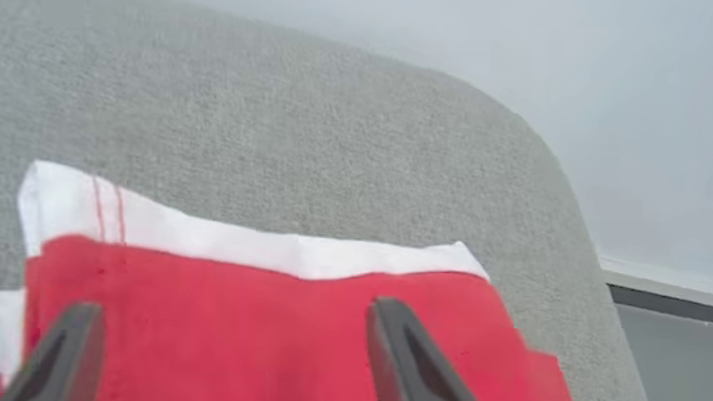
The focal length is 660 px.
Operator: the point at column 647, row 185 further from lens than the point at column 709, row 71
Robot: yep
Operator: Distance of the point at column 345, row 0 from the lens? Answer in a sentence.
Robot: It's about 48.7 centimetres away.
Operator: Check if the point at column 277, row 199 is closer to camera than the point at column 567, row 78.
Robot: yep
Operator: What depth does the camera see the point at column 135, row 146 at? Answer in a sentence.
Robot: Its depth is about 26.4 centimetres.
